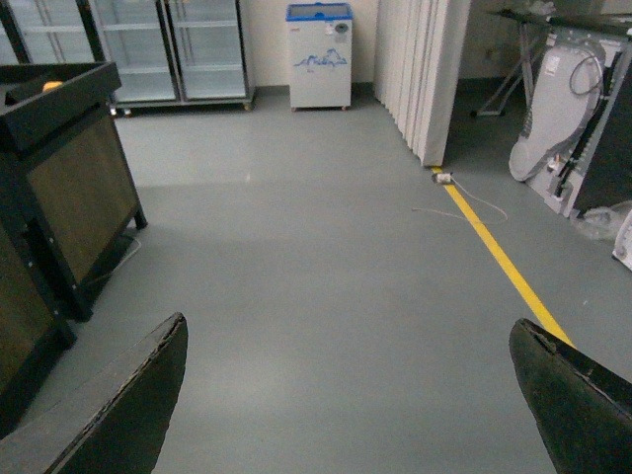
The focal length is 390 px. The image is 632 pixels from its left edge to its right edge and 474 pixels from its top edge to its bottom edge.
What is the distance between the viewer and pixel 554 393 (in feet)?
0.274

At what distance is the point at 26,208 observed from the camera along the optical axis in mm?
989

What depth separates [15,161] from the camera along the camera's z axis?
96.2cm

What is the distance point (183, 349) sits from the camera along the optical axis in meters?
0.097

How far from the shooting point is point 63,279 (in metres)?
1.112

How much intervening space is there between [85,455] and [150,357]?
2.1 centimetres

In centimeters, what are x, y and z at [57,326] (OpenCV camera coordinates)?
(-71.4, 23.4, 107.5)

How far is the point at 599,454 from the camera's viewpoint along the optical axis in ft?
0.239

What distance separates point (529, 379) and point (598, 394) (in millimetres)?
20

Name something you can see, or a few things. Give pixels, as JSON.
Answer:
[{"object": "dark cabinet", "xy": [68, 187]}]

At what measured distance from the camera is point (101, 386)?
72 mm

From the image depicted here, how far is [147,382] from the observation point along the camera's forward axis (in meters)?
0.079

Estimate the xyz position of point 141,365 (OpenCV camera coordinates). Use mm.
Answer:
(-35, 25, 78)
